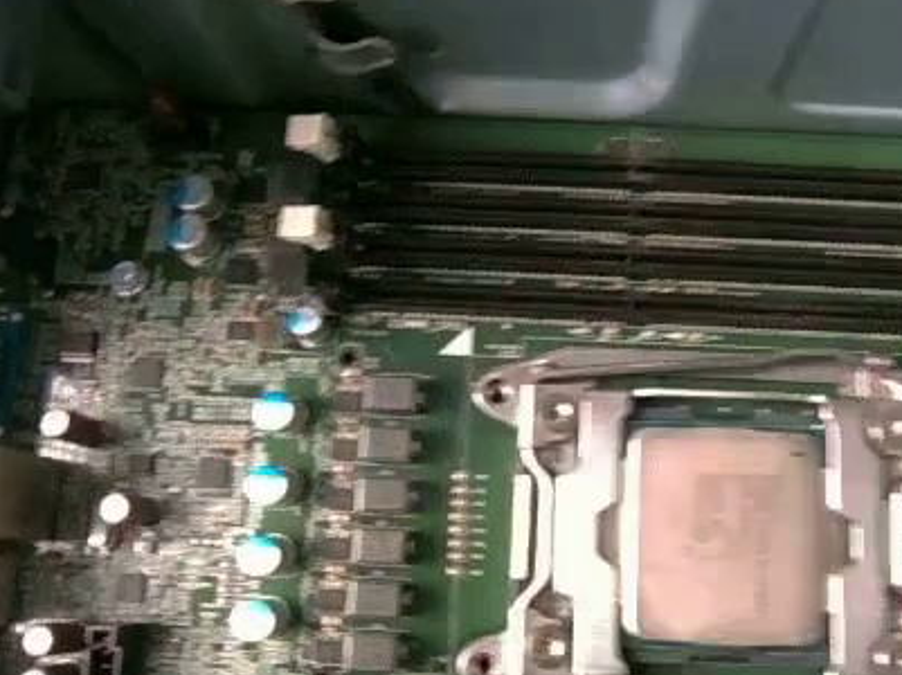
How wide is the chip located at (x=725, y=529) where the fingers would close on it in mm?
41 millimeters
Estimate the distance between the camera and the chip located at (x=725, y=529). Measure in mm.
175 millimeters
